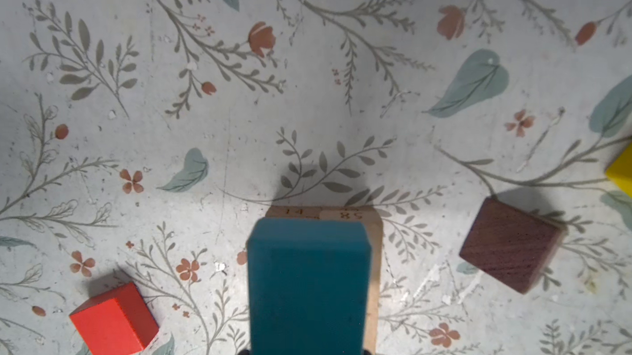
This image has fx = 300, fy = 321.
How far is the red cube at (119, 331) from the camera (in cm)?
14.3
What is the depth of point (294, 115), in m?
0.134
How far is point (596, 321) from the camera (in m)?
0.147
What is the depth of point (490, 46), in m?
0.122
